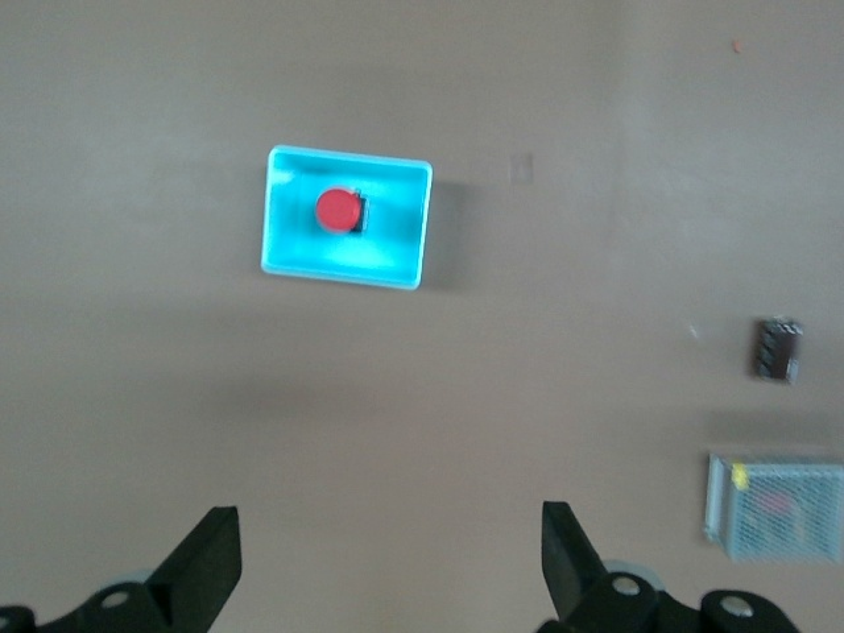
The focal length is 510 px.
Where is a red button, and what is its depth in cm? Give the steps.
Location: (339, 210)
Edges: (317, 211), (360, 211)
Span in the image = 360 − 317 = 43 px
Physical span ≈ 3.8 cm
Distance = focal length × physical span ÷ span in the image = 510 × 3.8 ÷ 43 = 45.1 cm
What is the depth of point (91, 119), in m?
0.512
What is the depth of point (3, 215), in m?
0.530
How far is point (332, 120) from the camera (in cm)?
50.5
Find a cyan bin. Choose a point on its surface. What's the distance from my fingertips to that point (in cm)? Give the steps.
Where the fingertips would meet: at (394, 515), depth ≈ 16.4 cm
Cyan bin: at (402, 224), depth ≈ 51.5 cm
Forward = object depth − fingertip depth = 51.5 − 16.4 = 35.1 cm
Right of the fingertips ≈ -1.3 cm
Down from the fingertips ≈ -16.0 cm
Straight-line distance = √(forward² + right² + down²) = √(35.1² + (-1.3)² + (-16.0)²) = 38.6 cm
